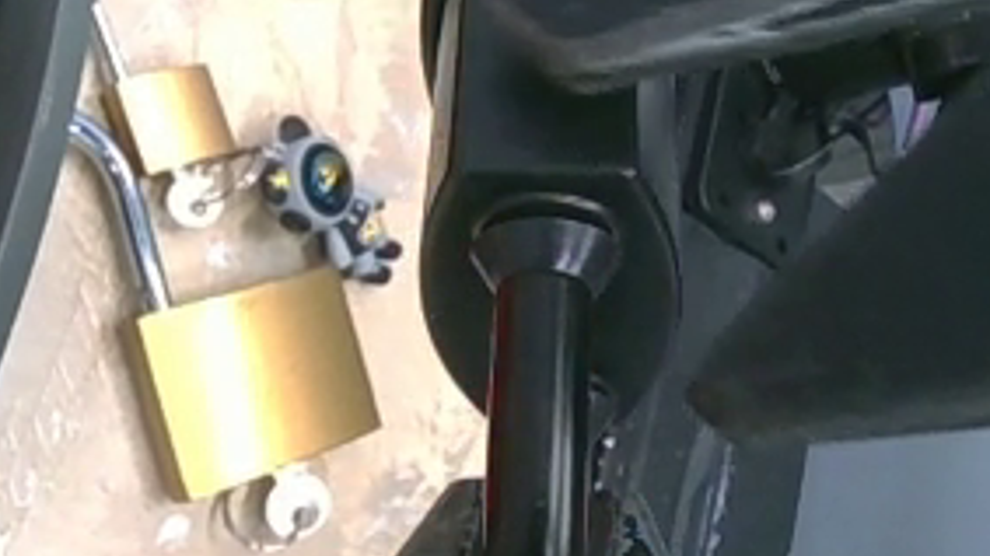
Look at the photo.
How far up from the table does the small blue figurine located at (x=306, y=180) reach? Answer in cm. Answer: About 2.2 cm.
